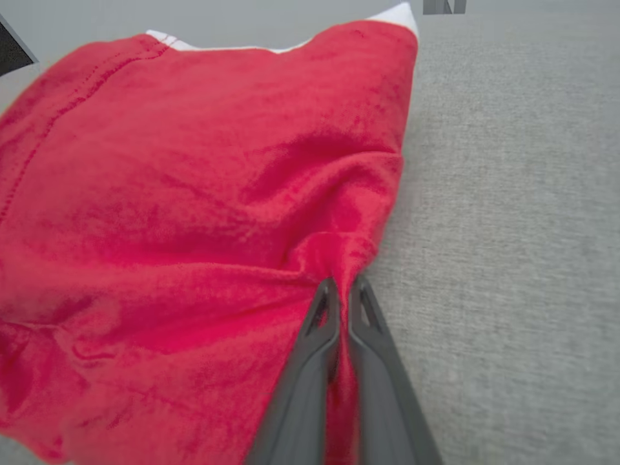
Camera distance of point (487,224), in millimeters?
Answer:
I'd estimate 114 mm.
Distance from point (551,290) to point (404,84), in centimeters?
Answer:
~8.7 cm
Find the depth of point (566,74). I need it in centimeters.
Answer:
Estimated at 16.8 cm.
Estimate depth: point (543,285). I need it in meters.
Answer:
Its depth is about 0.096 m.
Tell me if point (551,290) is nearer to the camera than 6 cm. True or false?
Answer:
False
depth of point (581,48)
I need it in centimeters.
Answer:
Maybe 18.7 cm.
